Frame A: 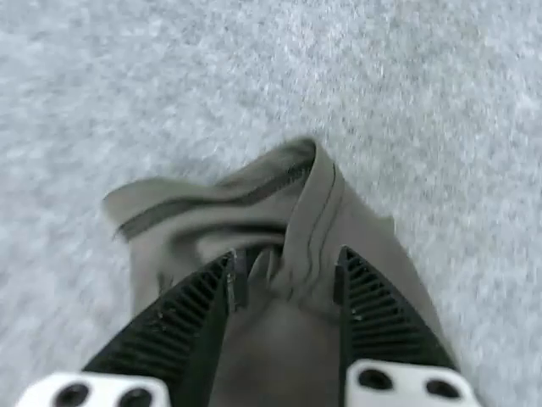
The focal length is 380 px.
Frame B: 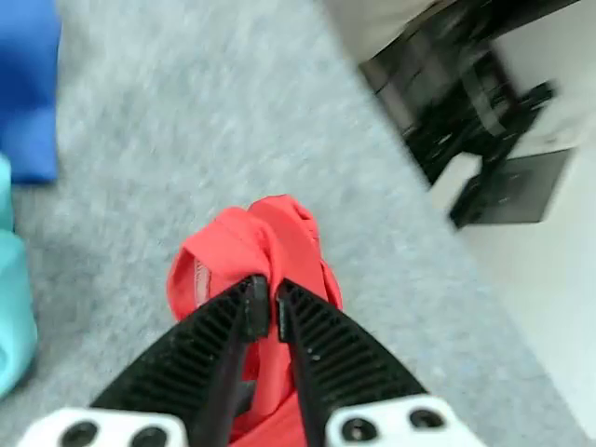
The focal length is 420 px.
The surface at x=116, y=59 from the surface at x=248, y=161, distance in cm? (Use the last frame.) 10.8
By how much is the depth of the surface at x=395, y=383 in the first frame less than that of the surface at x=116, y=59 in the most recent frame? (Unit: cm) 20.0
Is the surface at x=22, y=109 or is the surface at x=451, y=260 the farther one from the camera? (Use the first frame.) surface at x=451, y=260
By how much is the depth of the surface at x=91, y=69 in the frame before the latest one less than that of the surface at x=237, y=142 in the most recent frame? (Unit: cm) 15.0
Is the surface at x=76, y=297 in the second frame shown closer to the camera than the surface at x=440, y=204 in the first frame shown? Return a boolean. false
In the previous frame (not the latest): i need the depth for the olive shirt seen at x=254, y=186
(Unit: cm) 14.9
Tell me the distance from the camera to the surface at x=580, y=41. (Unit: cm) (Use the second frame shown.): 99.3
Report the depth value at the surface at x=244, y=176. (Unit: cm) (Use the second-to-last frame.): 15.0
